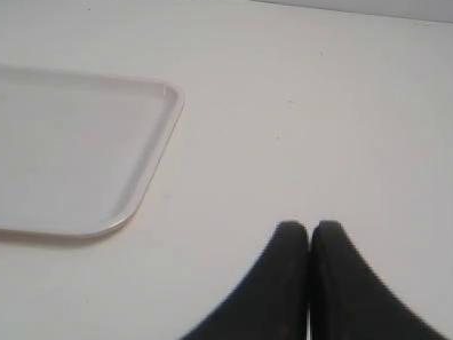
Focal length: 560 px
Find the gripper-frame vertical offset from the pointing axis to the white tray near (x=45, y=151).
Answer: down 86 millimeters
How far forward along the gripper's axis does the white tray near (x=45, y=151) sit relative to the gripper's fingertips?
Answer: 290 millimeters
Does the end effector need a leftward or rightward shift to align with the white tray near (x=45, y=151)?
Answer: left
